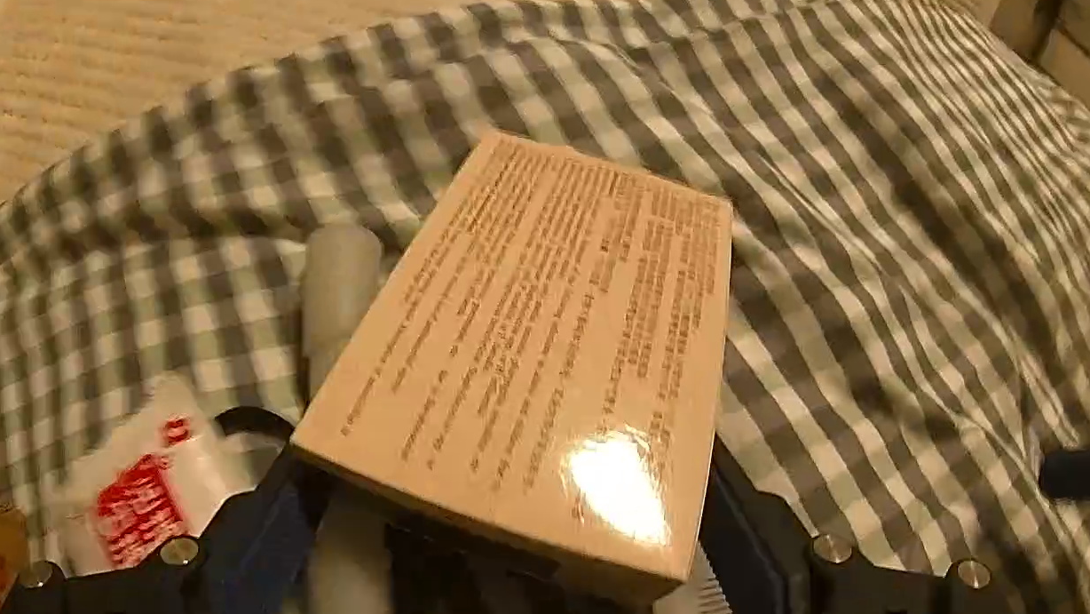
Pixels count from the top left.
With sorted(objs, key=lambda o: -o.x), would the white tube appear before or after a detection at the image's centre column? after
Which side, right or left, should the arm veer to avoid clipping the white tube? right
